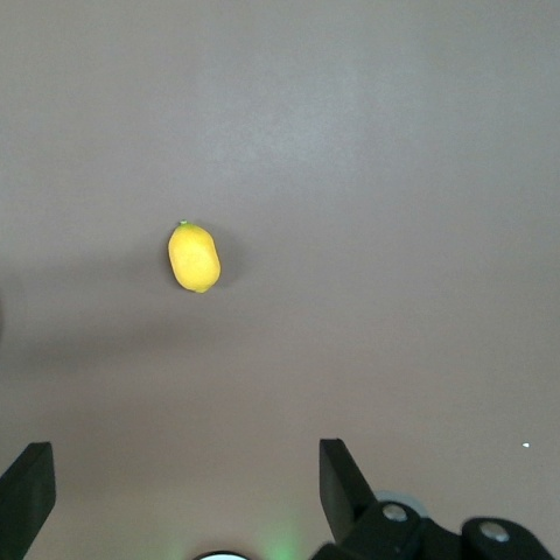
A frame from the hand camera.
The lemon: how far above or below the gripper axis, as the wrist camera sees it (mm)? Tell me briefly.
About 52 millimetres up.
